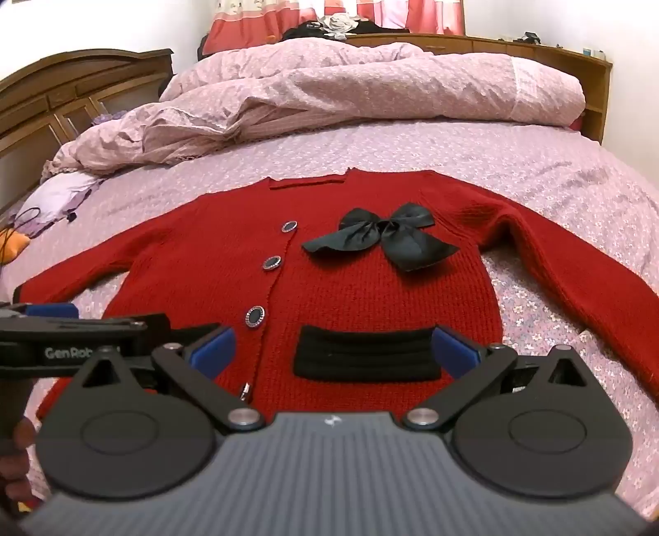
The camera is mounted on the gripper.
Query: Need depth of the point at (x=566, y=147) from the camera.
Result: 547 millimetres.
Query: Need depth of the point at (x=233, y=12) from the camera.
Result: 2001 millimetres.
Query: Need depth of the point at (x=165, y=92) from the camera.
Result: 1146 millimetres.
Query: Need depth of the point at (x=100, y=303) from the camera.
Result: 316 millimetres.
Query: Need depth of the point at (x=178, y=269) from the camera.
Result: 346 millimetres.
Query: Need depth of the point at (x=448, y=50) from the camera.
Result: 1939 millimetres.
